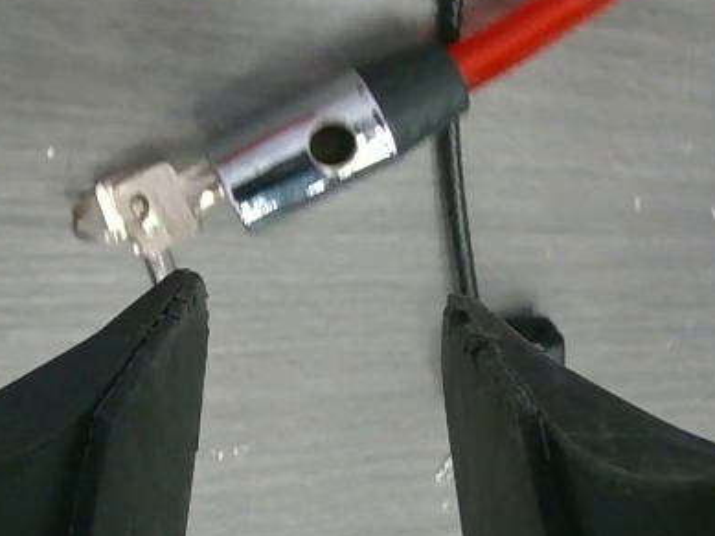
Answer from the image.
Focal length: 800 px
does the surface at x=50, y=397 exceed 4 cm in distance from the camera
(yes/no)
yes

